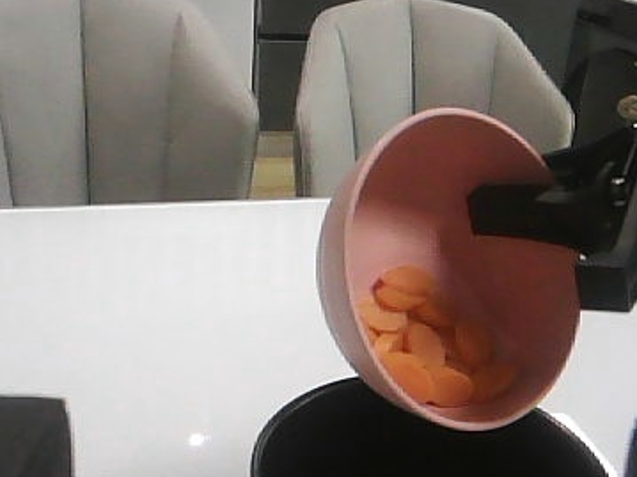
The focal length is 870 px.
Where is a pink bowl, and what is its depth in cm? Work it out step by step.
Pixel: (396, 211)
Endpoints: (400, 125), (494, 426)
Span in pixels = √((494 - 400)² + (426 - 125)²) = 315 px
True span ≈ 13.1 cm
Depth = focal length × true span / span in pixels = 870 × 13.1 / 315 = 36.2 cm
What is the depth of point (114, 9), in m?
1.33
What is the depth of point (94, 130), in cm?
135.2
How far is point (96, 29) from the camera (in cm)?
133.1
